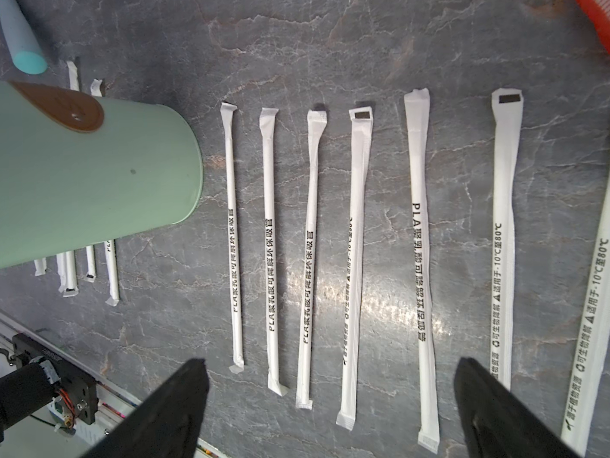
The distance of the spot at [263, 296] from the cup at [46, 176] is about 16.2 cm.
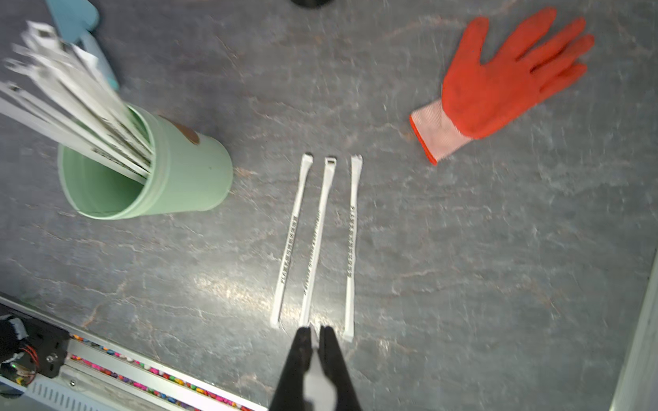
The distance of the orange glove at [505, 82] from the spot at [356, 226] is about 25.1 cm.
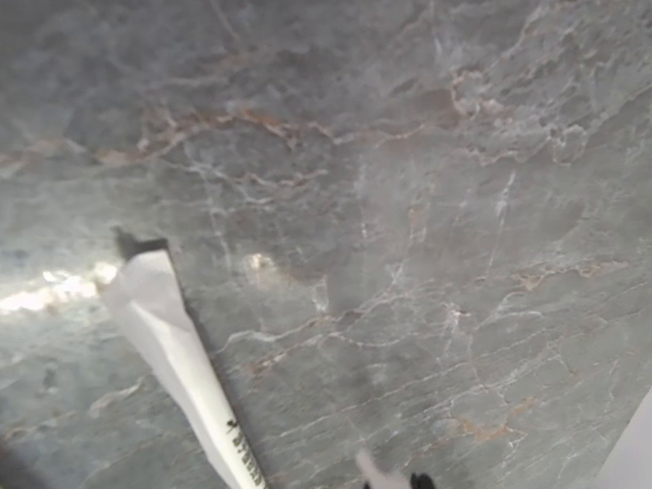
The distance of the spot at [281, 470] from the spot at [476, 97] is about 12.7 cm.
